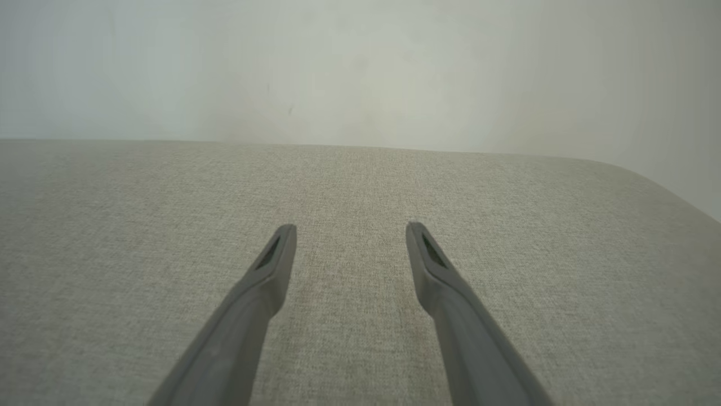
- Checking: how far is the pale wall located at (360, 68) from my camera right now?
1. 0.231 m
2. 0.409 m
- 2
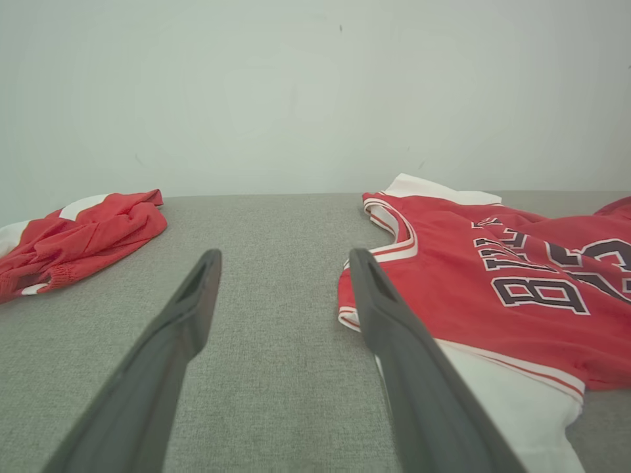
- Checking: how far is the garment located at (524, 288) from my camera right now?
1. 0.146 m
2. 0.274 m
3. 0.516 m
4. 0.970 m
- 2
